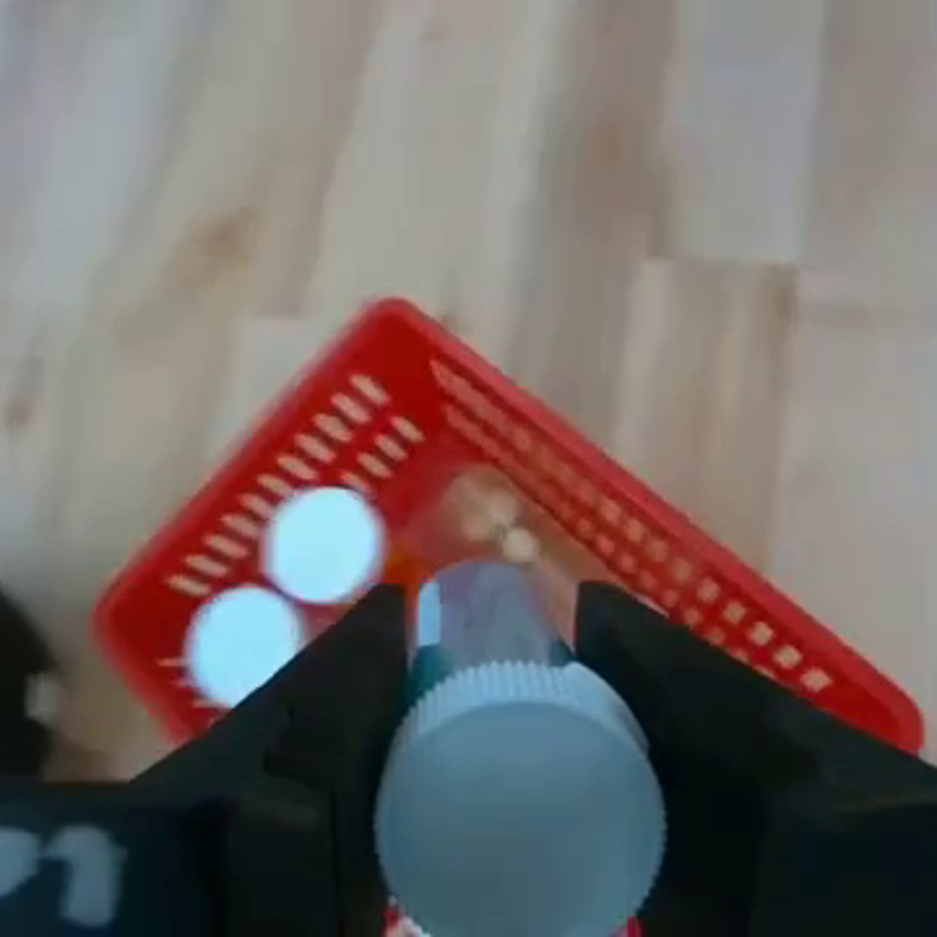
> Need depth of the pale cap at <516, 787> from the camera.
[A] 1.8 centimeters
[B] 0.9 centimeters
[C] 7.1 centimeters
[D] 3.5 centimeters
[C]
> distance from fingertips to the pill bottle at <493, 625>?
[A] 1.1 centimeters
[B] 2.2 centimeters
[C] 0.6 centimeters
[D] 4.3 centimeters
[B]
